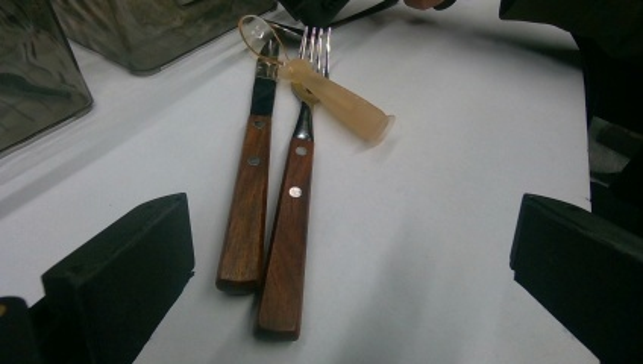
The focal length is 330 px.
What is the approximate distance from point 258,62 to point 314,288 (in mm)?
160

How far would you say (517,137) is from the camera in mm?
222

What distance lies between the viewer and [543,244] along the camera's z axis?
0.077 metres

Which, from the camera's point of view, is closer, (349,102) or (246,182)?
(246,182)

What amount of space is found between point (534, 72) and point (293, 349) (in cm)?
30.3

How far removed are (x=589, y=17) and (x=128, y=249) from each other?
1.163 ft

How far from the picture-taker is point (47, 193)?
0.469ft

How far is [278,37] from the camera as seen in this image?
256 mm

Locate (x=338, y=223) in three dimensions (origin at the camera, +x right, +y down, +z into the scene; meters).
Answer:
(0.008, 0.020, 0.156)

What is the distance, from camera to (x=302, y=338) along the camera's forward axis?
0.396ft

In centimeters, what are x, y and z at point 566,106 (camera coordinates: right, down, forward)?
(19.2, -5.9, 25.6)

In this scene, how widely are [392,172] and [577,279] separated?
4.63 inches

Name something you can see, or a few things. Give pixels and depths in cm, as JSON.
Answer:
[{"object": "knife", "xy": [250, 188], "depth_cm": 14.6}]

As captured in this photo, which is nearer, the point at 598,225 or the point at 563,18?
the point at 598,225

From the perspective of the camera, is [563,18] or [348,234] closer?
[348,234]

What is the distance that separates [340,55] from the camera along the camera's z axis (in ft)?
0.837

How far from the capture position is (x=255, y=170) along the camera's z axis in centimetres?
15.4

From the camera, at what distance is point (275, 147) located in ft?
0.592
